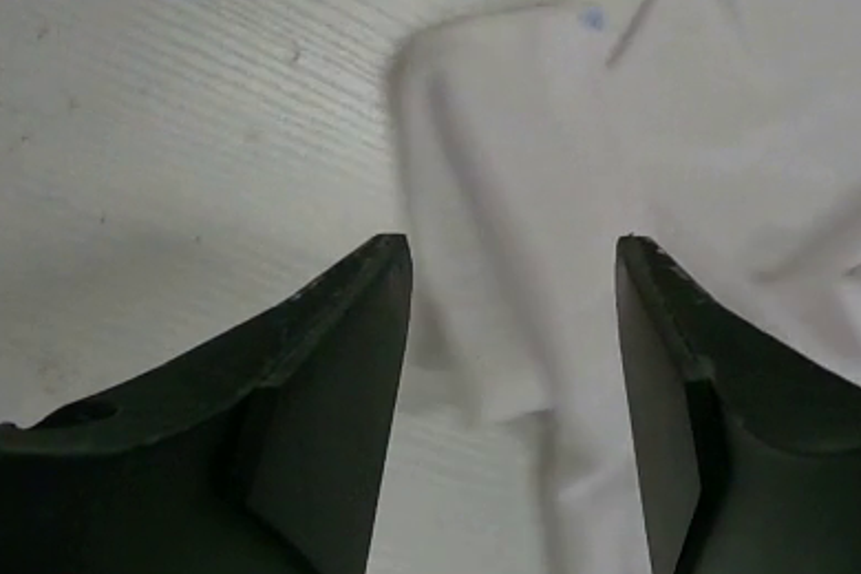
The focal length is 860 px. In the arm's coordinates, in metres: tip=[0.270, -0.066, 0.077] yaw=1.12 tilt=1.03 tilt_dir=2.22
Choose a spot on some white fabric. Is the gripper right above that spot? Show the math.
White fabric: at (848, 113)
Spot straight below the gripper: (341, 227)
Offset right in the picture: about 0.200 m
Offset up in the picture: about 0.031 m
Picture right, in the arm's axes = (cos(yaw), sin(yaw)) = (cos(1.12), sin(1.12)) = (0.436, 0.900)
Picture up, in the arm's axes = (-sin(yaw), cos(yaw)) = (-0.900, 0.436)
Move = offset right * picture right + offset up * picture up = 0.200 * (0.436, 0.900) + 0.031 * (-0.900, 0.436) = (0.059, 0.194) m
Target = tip + move = (0.270, -0.066) + (0.059, 0.194) = (0.329, 0.128) m
Distance to move = sqrt(0.059^2 + 0.194^2) = 0.203 m
Lined up (within 0.02 m)? 0.203 >= 0.02, so no
